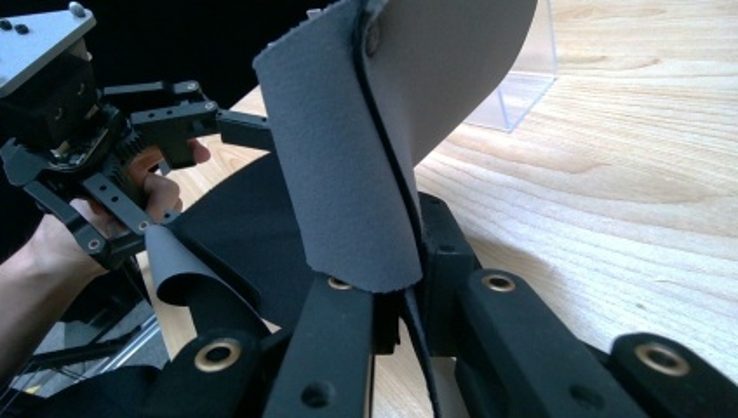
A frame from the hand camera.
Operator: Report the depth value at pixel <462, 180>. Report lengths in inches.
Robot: 10.2
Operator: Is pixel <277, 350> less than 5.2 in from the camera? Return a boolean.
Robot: True
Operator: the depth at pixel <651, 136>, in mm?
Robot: 214
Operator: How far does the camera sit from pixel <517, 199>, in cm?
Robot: 22.7
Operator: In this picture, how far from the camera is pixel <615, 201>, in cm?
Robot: 19.9
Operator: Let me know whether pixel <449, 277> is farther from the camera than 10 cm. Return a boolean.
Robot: False
